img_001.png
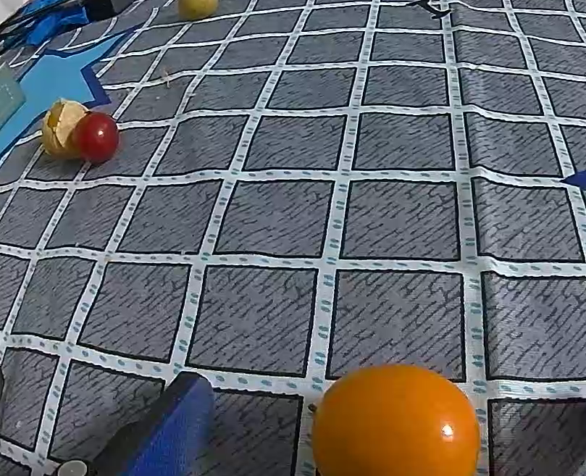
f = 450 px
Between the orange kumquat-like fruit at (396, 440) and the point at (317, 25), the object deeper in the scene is the point at (317, 25).
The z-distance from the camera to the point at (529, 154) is 15.0 cm.
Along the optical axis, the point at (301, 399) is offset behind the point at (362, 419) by 3.3 cm.
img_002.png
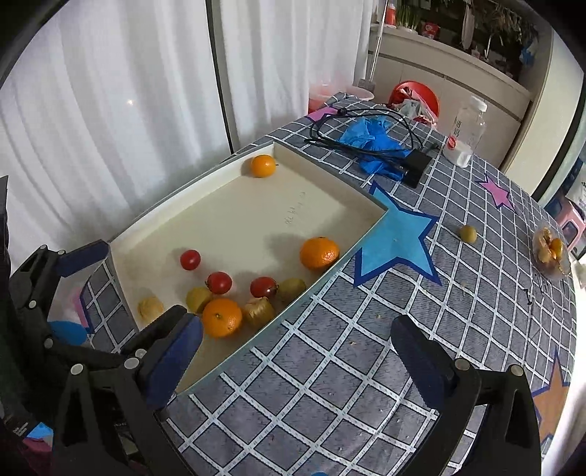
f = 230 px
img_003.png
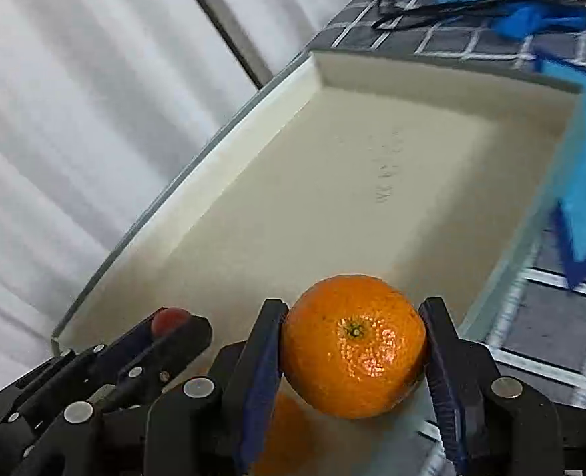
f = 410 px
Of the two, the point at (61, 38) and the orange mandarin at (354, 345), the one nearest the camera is the orange mandarin at (354, 345).
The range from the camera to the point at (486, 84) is 19.5 cm.
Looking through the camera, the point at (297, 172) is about 26.2 cm away.
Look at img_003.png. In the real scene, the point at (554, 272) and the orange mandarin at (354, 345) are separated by 11.0 cm, point to point.
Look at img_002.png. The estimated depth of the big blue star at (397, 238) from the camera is 26.0 cm.
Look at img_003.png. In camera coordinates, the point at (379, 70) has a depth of 25.2 cm.
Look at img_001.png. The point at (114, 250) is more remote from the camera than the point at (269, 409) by 4.7 cm.
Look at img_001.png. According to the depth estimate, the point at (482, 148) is 15.2 cm from the camera.
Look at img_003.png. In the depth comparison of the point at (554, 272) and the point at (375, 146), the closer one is the point at (554, 272).
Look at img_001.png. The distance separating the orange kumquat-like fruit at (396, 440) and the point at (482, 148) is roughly 11.7 cm.
